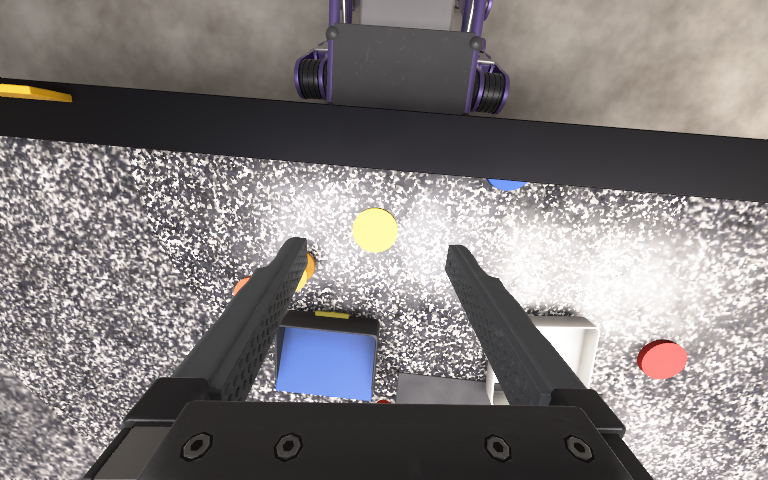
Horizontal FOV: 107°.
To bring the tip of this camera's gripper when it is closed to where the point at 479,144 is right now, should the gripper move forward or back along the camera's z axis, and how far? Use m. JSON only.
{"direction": "forward", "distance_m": 0.222}

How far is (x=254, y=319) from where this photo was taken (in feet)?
0.312

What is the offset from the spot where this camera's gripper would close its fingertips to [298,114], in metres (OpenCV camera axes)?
(-0.113, -0.180, 0.225)

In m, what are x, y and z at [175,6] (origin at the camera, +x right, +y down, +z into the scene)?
(-0.799, -0.894, 1.100)

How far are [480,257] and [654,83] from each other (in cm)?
124.0

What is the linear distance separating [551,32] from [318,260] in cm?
122.8

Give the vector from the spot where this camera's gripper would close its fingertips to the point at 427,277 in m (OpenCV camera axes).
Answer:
(0.073, 0.051, 0.289)

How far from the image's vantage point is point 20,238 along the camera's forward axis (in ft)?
1.569

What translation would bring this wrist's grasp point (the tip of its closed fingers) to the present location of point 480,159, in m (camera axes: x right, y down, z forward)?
(0.136, -0.119, 0.227)

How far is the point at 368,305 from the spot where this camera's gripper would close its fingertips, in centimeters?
32.4

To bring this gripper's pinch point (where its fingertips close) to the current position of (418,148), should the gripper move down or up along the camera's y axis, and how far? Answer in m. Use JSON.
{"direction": "up", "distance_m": 0.134}

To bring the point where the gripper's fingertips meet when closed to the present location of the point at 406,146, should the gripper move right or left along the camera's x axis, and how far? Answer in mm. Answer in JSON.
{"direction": "right", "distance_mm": 35}

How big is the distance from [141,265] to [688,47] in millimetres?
1777

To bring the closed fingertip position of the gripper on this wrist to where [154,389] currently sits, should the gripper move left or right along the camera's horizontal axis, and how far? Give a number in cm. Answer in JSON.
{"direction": "left", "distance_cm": 4.9}

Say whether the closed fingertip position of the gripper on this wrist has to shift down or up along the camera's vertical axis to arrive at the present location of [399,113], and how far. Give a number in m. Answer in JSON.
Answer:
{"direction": "up", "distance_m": 0.178}

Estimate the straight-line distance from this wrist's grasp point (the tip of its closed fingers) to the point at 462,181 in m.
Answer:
0.289

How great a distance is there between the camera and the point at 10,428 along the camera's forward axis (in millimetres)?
592

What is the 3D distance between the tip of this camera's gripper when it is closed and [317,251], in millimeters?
305

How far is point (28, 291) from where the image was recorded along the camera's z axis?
504 mm

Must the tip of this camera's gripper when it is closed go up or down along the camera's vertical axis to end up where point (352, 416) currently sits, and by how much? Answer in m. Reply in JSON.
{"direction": "down", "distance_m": 0.026}
